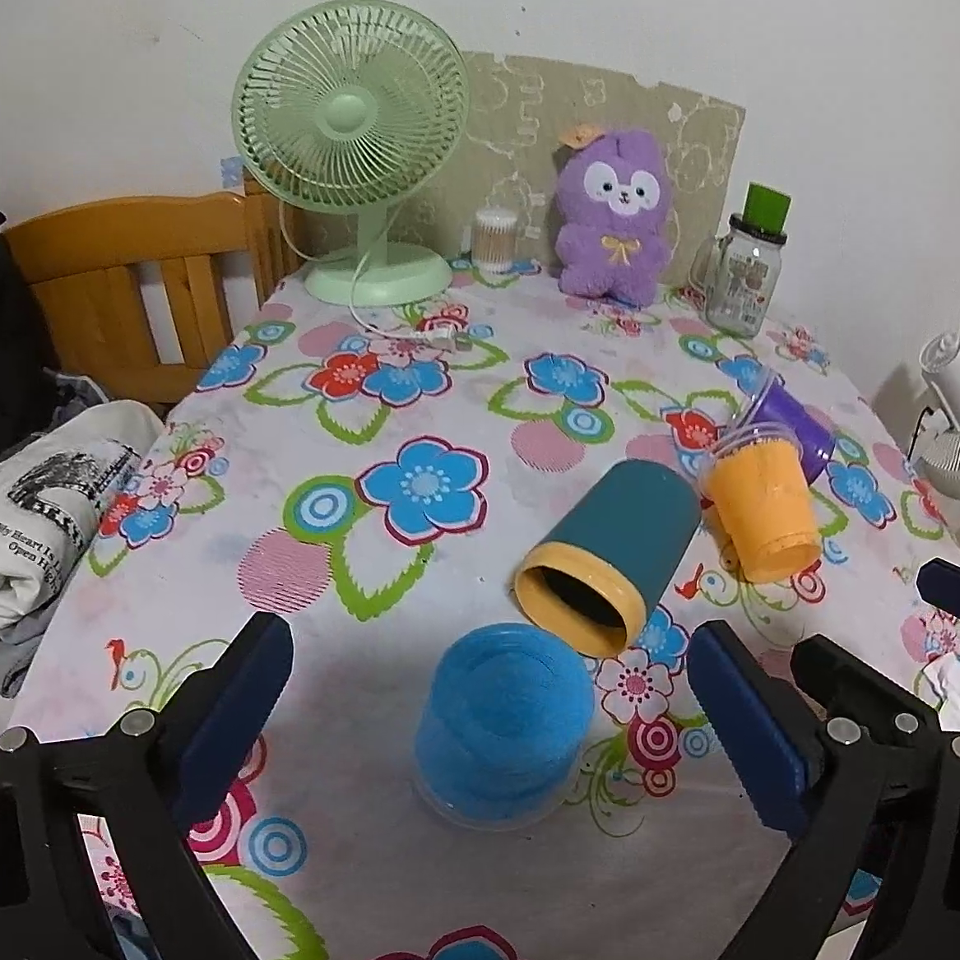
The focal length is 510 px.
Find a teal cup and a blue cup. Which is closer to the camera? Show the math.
Teal cup: at (609, 551), depth ≈ 22.4 cm
Blue cup: at (506, 724), depth ≈ 14.4 cm
Depths: 14.4 < 22.4
Closer: blue cup
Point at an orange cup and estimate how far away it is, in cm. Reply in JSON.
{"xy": [765, 506], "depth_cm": 26.4}
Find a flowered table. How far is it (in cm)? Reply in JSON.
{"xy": [399, 888], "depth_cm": 15.4}
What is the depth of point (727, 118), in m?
0.478
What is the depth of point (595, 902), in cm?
15.3
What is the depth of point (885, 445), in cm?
41.9
